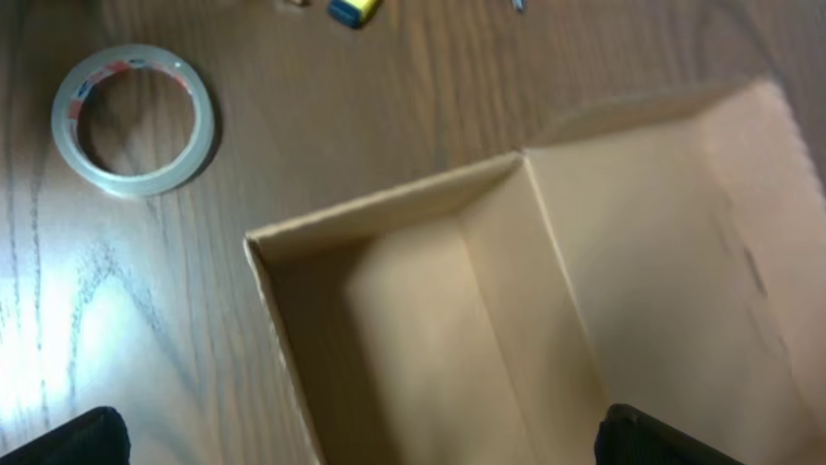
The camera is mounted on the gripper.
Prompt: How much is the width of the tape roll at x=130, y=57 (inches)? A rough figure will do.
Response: I'd estimate 4 in.

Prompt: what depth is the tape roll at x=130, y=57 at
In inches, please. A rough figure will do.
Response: That's 12 in.

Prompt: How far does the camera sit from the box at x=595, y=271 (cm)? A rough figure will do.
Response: About 23 cm from the camera.

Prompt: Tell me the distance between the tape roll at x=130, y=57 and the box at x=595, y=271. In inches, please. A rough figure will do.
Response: That's roughly 12 in.

